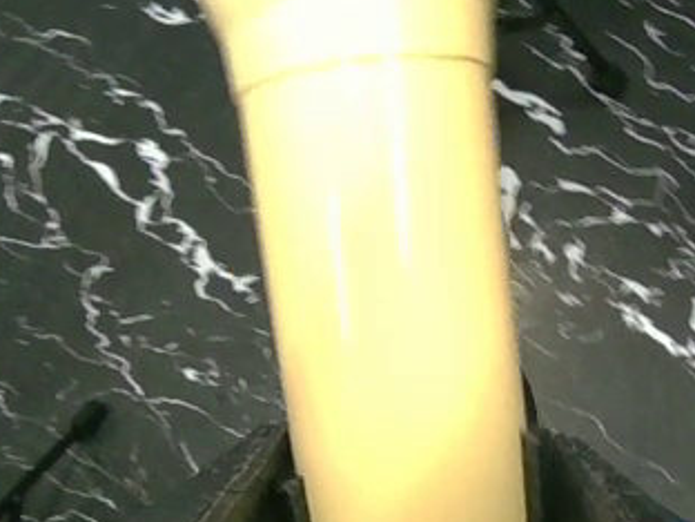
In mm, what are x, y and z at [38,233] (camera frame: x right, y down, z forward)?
(-173, -14, 514)

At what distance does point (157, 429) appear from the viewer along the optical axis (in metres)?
0.474

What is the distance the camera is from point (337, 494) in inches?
4.66

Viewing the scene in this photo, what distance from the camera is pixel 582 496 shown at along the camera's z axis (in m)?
0.111

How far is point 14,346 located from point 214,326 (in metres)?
0.111

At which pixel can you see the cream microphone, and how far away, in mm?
[384,250], 115 mm

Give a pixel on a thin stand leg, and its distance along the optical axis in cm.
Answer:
[50,460], 44.7 cm

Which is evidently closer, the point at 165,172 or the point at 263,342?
the point at 263,342

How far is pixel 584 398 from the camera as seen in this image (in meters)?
0.455

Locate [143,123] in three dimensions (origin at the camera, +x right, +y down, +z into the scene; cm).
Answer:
(-11.7, -7.8, 52.8)

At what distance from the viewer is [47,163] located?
52.7cm

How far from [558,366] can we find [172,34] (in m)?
0.299

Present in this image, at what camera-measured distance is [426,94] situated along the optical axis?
11.7 centimetres

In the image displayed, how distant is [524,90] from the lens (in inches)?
20.11

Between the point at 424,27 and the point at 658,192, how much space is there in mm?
403

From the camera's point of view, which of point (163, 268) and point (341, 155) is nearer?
point (341, 155)

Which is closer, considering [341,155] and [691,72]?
[341,155]

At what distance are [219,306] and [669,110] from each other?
0.280 metres

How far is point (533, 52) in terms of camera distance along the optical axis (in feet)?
1.698
